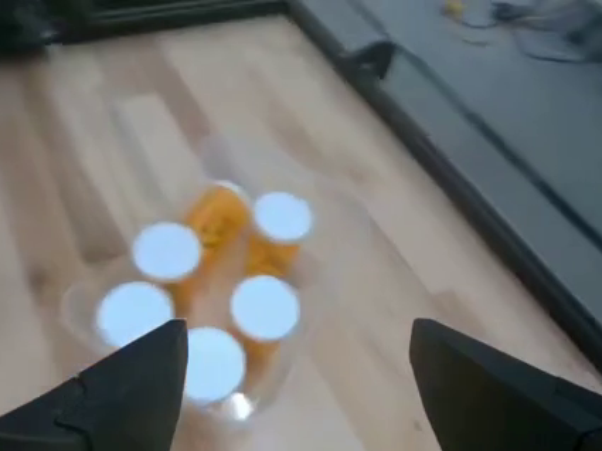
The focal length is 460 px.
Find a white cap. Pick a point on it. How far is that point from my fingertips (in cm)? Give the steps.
Where the fingertips would meet: at (301, 336), depth: about 10.9 cm
White cap: at (136, 305), depth: about 28.4 cm
Ahead = object depth - fingertip depth = 28.4 - 10.9 = 17.5 cm
Right of the fingertips: about -8.5 cm
Down from the fingertips: about 1.1 cm
Straight-line distance = sqrt(ahead^2 + right^2 + down^2) = sqrt(17.5^2 + (-8.5)^2 + 1.1^2) = 19.5 cm
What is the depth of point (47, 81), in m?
0.48
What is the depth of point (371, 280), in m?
0.41
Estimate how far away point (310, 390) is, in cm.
34.6
